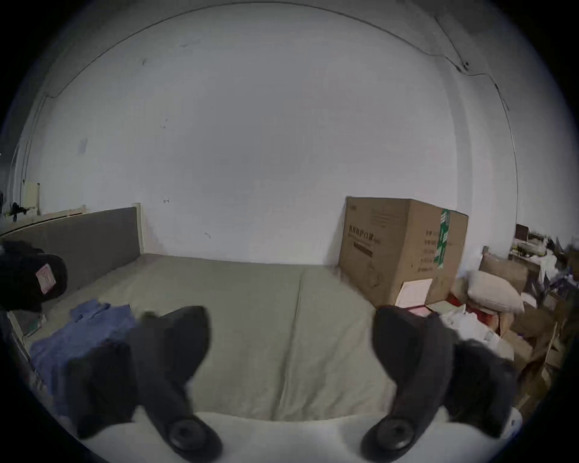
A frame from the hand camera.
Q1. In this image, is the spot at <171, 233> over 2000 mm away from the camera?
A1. No.

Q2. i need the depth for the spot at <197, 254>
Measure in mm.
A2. 1080

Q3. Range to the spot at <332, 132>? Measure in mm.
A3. 1013

